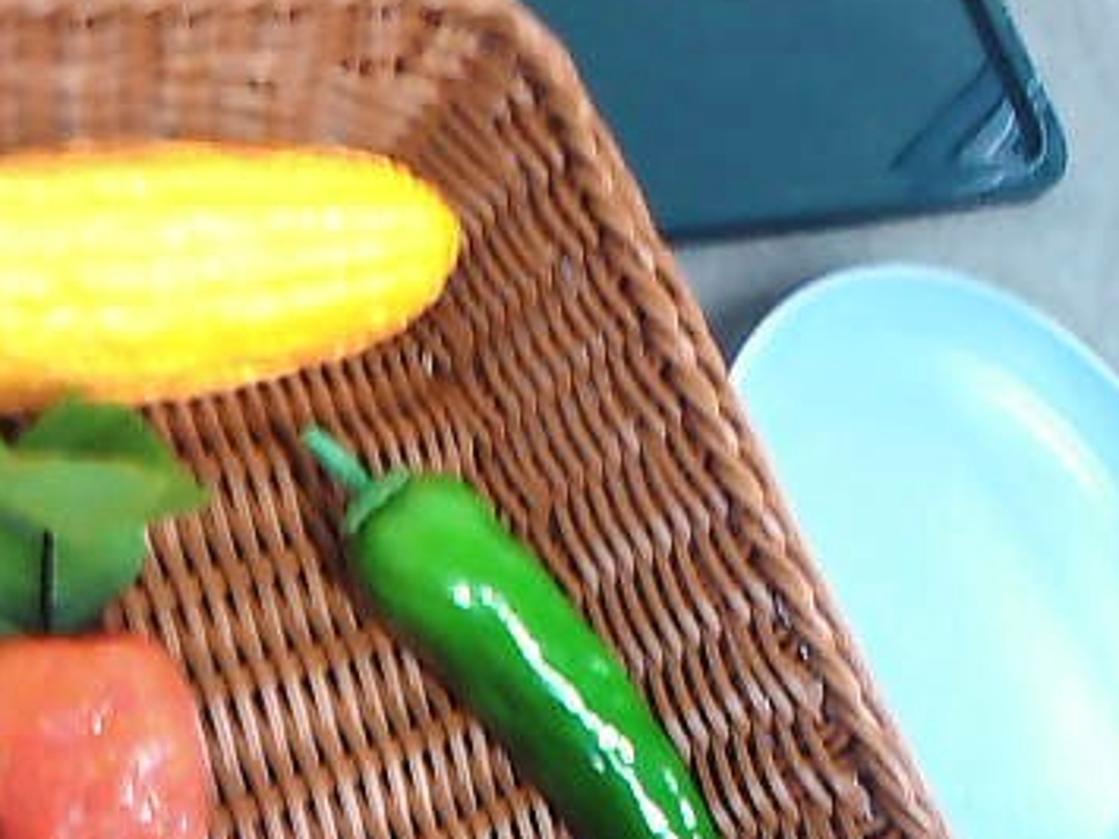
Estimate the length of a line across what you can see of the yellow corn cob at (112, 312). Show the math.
Real size ≈ 4.5 cm
Edges: (102, 151), (119, 402)
Size in the image = sqrt((119 - 102)^2 + (402 - 151)^2) = 252 px
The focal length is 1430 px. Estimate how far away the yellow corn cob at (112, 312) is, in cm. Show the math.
Distance from the camera = focal length * real size / size in the image = 1430 * 4.5 / 252 = 25.5 cm
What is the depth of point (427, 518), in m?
0.284
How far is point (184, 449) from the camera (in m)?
0.300
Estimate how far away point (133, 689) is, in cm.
24.0
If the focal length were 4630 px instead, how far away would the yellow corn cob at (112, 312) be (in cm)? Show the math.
Distance from the camera = focal length * real size / size in the image = 4630 * 4.5 / 252 = 82.7 cm
